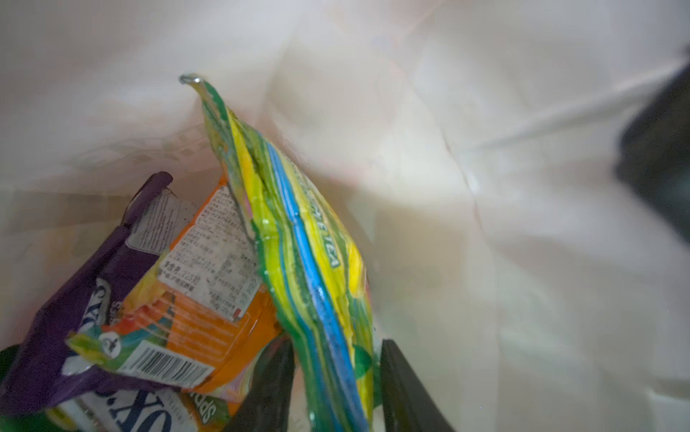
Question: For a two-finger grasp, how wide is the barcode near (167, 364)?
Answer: 16 mm

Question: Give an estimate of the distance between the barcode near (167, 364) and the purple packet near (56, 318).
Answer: 58 mm

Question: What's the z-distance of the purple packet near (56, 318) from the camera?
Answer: 115 mm

